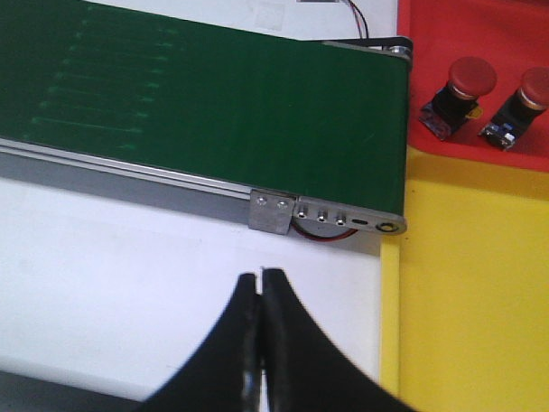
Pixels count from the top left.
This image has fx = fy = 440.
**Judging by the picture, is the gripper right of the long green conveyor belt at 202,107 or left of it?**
right

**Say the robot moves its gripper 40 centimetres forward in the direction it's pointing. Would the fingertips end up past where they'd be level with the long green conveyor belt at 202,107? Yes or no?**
yes

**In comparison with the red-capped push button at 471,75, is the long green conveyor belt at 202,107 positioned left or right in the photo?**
left

